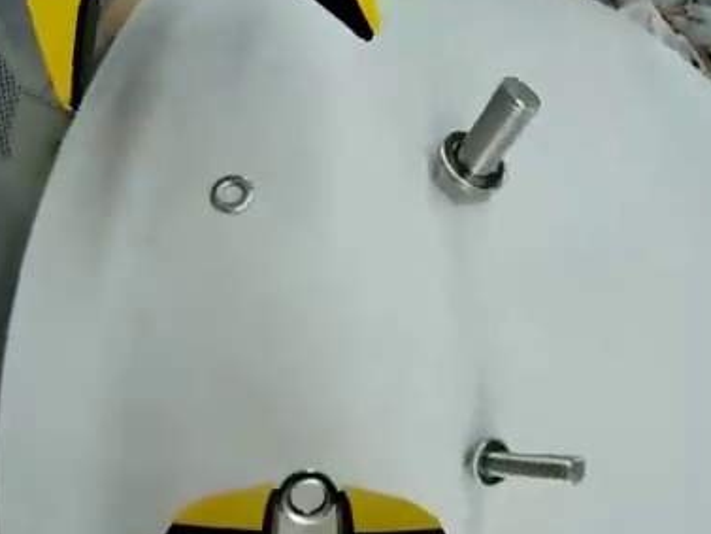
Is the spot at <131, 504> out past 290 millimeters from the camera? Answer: No.
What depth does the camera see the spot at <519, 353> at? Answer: Approx. 173 millimeters.
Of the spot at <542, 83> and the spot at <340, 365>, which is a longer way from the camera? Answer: The spot at <542, 83>.
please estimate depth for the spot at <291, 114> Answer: Approx. 201 millimeters.
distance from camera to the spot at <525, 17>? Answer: Approx. 307 millimeters.
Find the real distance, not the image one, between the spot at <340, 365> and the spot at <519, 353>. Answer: Approx. 85 millimeters.
